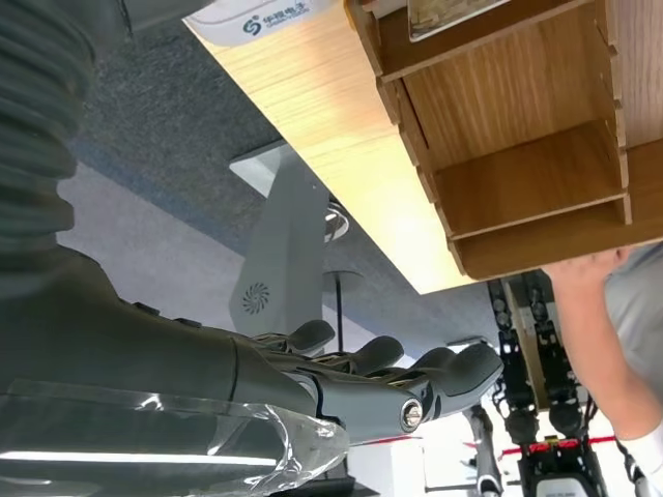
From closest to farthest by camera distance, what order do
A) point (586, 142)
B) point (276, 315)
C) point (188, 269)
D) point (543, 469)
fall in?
point (586, 142)
point (276, 315)
point (543, 469)
point (188, 269)

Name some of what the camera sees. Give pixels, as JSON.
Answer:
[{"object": "reader", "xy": [254, 16]}]

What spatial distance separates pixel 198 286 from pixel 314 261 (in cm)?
127.7

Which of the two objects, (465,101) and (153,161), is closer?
(465,101)

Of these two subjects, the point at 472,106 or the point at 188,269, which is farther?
the point at 188,269

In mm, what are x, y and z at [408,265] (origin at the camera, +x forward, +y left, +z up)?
(554, -98, -21)

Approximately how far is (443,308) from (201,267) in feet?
5.08

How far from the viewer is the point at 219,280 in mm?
2383

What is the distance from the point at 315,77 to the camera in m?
0.30

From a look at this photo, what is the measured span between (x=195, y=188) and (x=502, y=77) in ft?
5.10

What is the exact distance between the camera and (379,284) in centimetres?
250.5

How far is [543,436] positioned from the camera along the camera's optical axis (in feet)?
5.71

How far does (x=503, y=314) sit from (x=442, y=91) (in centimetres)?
197.6

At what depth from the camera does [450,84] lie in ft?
0.79

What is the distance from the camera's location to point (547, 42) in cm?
21.7

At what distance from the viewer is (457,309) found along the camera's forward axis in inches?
115.44

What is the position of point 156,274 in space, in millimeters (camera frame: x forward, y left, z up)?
(2307, 865, -133)

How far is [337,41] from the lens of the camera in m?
0.28
